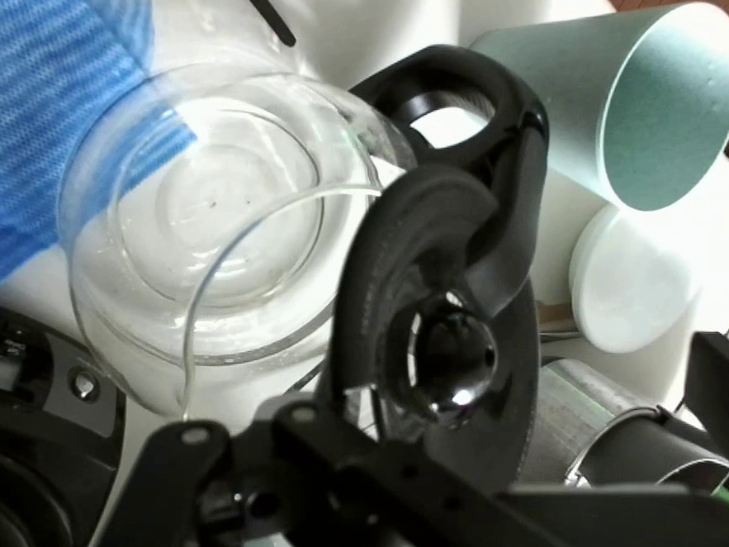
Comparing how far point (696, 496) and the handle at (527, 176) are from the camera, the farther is the handle at (527, 176).
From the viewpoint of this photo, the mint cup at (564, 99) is 10 in away.
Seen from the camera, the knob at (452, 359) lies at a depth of 6 in.
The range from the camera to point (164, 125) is 11 in.
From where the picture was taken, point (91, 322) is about 11 in away.
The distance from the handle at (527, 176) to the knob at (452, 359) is 3 in.
